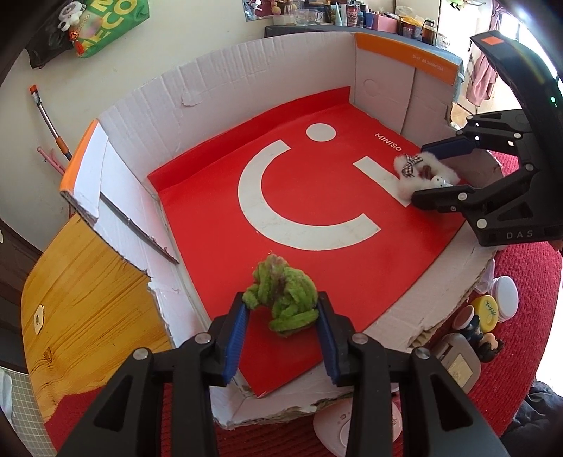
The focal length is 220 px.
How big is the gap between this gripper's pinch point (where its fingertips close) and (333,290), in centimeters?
3.4

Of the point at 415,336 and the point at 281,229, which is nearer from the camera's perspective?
the point at 415,336

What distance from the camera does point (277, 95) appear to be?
18.4 cm

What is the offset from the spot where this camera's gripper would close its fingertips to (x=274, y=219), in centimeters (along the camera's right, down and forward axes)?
(-0.6, -5.3, 3.3)

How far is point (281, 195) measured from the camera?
0.571 feet

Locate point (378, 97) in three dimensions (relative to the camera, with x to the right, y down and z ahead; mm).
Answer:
(114, -175, 195)

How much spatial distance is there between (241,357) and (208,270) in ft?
0.218

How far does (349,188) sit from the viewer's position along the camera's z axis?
17.1 cm

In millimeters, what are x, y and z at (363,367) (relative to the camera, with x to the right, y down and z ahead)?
(27, 41, 59)

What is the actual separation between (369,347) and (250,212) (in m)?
0.132

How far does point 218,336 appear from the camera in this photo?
0.078 m

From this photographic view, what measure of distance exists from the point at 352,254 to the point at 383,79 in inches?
8.08

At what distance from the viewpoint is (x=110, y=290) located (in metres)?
0.157

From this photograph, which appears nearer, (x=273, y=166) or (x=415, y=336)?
(x=415, y=336)

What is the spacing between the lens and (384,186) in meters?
0.168

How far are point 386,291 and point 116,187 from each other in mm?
186

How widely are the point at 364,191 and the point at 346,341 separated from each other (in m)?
0.131

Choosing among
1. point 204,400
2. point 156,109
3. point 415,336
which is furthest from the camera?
point 156,109

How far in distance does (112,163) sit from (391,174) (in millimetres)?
231

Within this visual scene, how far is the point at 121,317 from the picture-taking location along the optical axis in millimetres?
144

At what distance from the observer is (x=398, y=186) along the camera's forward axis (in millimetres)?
158

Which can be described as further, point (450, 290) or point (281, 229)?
point (281, 229)

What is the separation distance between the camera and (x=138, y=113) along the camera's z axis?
121 millimetres

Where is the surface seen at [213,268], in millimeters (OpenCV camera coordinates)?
(-49, 17, 149)

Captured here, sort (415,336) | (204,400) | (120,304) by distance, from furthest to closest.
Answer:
(120,304) → (415,336) → (204,400)

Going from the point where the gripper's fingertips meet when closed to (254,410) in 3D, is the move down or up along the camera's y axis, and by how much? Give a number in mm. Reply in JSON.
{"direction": "down", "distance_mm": 44}

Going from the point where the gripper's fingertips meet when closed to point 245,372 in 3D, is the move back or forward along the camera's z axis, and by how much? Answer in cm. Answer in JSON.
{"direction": "back", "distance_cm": 1.8}
